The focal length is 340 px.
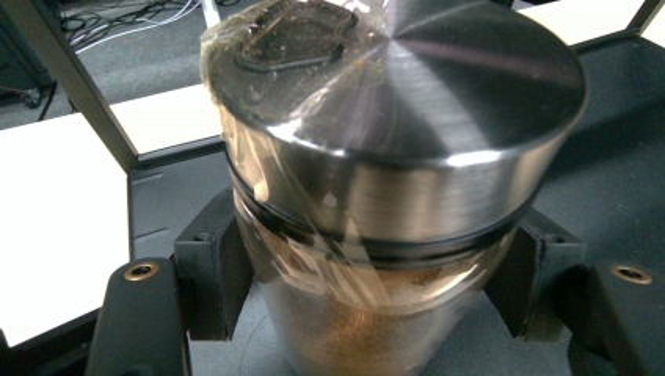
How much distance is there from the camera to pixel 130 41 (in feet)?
5.32

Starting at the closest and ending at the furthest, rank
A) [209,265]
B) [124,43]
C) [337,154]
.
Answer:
1. [337,154]
2. [209,265]
3. [124,43]

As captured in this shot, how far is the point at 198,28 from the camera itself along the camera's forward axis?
1690 millimetres

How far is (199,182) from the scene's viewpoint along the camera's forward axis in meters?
0.21

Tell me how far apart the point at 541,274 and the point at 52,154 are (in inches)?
11.43

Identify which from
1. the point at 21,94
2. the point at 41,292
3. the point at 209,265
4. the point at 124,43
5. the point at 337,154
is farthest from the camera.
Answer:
the point at 124,43

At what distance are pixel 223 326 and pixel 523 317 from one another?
6.9cm

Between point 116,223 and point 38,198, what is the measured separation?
2.33 inches

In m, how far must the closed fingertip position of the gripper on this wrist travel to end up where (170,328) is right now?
0.07

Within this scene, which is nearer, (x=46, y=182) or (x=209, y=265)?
(x=209, y=265)

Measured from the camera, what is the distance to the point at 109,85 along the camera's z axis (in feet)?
4.58

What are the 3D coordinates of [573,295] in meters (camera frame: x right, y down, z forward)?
(0.051, 0.023, 0.071)

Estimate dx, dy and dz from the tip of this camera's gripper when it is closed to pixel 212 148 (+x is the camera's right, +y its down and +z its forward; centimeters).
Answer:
(-8.8, -3.4, 10.9)

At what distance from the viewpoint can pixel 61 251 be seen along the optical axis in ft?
0.60

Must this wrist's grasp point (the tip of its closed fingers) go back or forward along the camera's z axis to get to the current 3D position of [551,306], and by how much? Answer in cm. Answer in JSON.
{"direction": "back", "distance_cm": 3.8}

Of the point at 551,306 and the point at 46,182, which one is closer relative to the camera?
the point at 551,306

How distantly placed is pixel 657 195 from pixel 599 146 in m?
0.04

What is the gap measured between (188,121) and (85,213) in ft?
0.31

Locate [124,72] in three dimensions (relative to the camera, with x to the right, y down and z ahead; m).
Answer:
(-0.893, -0.497, 1.451)

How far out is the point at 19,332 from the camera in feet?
0.51

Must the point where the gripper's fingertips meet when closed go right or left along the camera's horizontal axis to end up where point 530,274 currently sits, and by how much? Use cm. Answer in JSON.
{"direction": "right", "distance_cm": 3.4}

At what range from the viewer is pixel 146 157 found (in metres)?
0.21

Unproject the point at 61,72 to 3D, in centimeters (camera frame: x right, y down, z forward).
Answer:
(-14.5, -6.2, 18.1)

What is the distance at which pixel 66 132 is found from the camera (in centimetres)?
24.8

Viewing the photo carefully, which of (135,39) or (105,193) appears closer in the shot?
(105,193)

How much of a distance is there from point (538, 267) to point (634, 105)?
0.905 ft

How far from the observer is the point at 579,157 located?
22.6 cm
